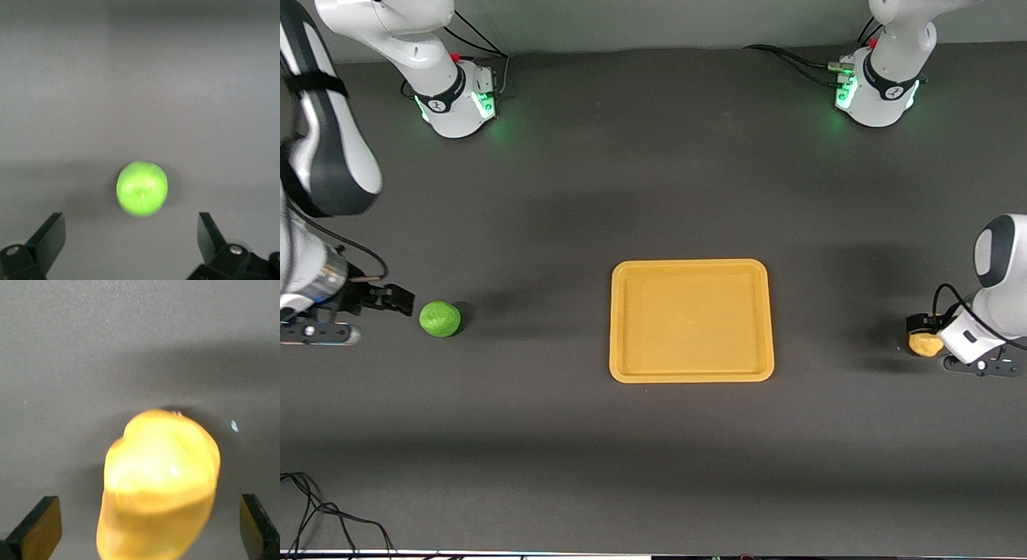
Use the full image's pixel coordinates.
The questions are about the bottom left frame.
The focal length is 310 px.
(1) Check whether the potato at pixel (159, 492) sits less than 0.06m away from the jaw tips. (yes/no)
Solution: Yes.
